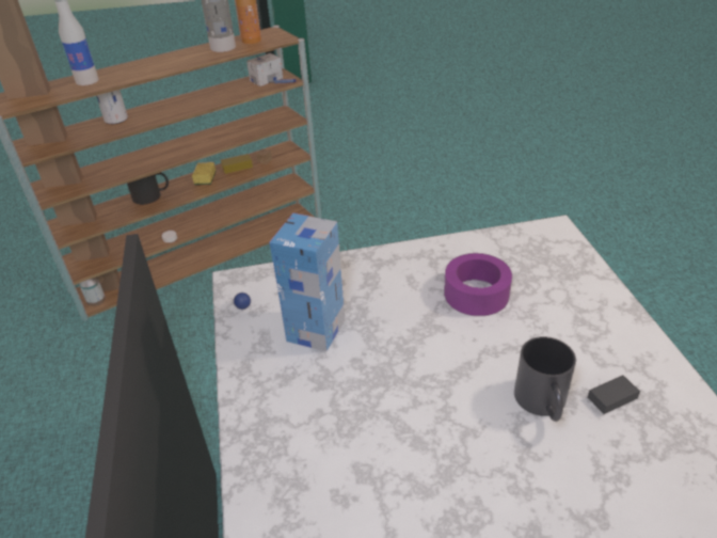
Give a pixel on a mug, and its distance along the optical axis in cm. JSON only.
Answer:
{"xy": [542, 386], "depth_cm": 85.6}

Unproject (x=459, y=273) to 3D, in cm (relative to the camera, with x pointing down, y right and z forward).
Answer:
(0.9, 17.7, 110.6)

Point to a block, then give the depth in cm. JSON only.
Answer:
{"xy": [614, 394], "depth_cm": 89.4}

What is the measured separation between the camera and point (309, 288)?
0.936 m

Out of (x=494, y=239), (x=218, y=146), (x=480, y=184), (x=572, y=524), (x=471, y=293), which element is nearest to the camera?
(x=572, y=524)

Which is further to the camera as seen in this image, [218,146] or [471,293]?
[218,146]

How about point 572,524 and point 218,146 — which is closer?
point 572,524

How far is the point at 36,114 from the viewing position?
174.0cm

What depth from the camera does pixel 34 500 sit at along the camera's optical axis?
1548 mm

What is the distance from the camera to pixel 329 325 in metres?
0.996

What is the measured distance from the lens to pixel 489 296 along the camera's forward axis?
1031 mm

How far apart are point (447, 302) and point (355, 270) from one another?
0.614 feet

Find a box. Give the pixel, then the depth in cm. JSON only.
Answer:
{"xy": [308, 281], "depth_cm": 92.7}

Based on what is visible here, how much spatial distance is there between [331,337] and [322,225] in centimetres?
19.4

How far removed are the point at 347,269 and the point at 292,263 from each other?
26.8 cm

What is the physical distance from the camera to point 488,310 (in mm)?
1050

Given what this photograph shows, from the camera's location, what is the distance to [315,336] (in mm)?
999

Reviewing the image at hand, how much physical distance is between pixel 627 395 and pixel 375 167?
6.414ft

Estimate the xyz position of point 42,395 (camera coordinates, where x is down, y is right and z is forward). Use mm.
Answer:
(356, -888, 1806)

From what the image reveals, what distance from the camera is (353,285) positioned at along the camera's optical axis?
1.137 meters
